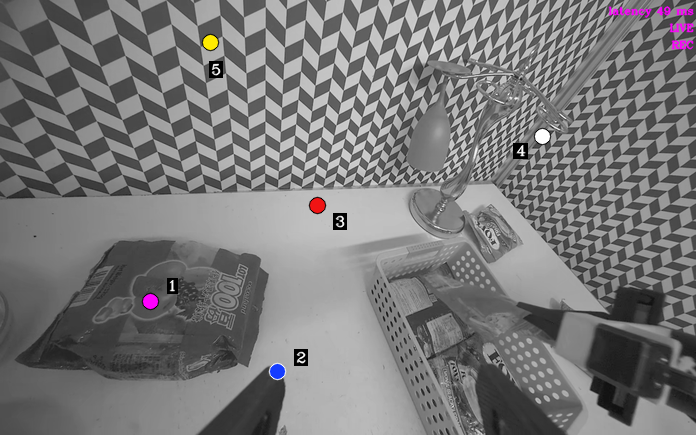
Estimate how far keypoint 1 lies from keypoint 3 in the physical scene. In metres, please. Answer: 0.320m.
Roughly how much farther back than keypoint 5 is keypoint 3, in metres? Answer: 0.219m.
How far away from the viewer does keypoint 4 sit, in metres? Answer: 0.782m.
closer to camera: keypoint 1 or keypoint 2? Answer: Keypoint 2.
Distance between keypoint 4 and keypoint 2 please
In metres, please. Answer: 0.972m.
